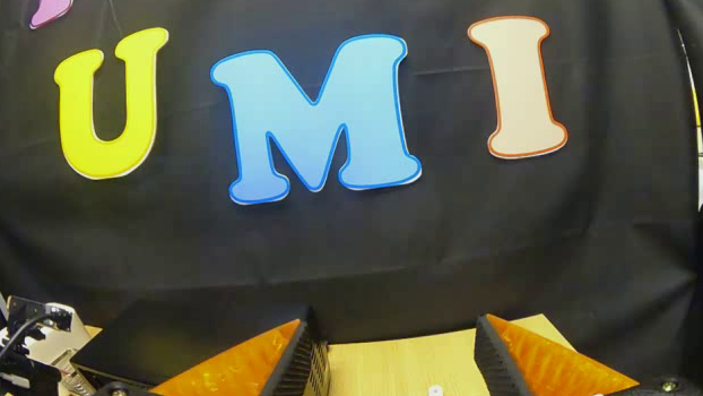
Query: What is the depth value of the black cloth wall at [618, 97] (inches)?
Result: Roughly 21.5in from the viewpoint.
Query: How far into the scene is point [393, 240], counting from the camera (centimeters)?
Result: About 64.0cm from the camera.
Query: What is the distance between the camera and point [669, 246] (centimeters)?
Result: About 55.8cm from the camera.
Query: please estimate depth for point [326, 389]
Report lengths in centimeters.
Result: It's 51.4cm away.
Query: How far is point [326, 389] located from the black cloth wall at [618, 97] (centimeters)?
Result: It comes to 81.3cm.
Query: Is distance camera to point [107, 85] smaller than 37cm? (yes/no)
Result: No.
